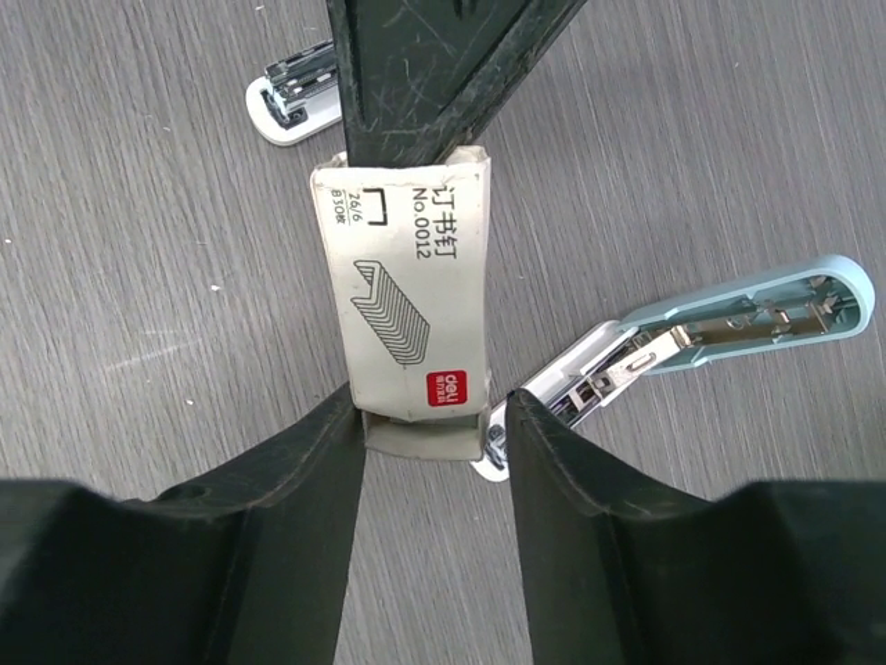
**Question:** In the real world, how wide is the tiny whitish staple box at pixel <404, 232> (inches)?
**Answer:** 1.1in

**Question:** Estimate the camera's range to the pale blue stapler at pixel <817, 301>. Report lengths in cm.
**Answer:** 19.1cm

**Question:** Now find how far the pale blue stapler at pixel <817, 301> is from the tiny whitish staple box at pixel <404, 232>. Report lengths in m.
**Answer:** 0.167m

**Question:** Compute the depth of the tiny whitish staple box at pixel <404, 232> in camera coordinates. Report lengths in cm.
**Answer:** 9.8cm

